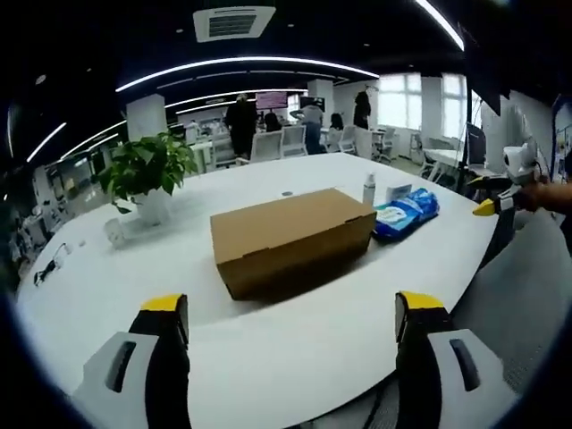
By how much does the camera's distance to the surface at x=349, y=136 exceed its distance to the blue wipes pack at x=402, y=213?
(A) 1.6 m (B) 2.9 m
B

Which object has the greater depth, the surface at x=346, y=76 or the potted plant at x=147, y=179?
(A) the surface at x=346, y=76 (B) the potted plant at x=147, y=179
A

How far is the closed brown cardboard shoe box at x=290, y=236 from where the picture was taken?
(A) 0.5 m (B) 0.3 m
B

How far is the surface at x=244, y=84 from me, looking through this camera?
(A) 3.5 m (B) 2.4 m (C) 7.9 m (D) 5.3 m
D

